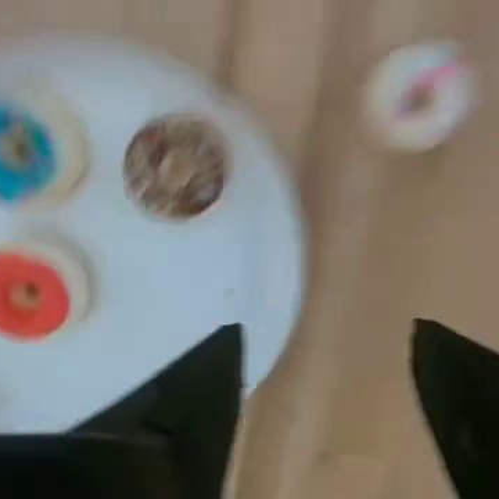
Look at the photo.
<question>To find the tiny red donut at (x=21, y=284) in the image after spotting the tiny brown donut at (x=175, y=154), should I look left or right?
[a] right
[b] left</question>
<answer>[b] left</answer>
<question>Someone behind the camera is looking at the tiny blue donut at (x=6, y=139). Which way should they turn their head to see the tiny brown donut at (x=175, y=154), left or right?
[a] left
[b] right</question>
<answer>[b] right</answer>
<question>Printing this photo line by line beginning at the top, would the tiny blue donut at (x=6, y=139) start printing later than the tiny red donut at (x=21, y=284)?
[a] yes
[b] no</question>
<answer>[b] no</answer>
<question>Nudging the tiny blue donut at (x=6, y=139) sideways with fingers on its right side in the camera's view: away from the gripper or toward the gripper?
[a] away from the gripper
[b] toward the gripper</question>
<answer>[a] away from the gripper</answer>
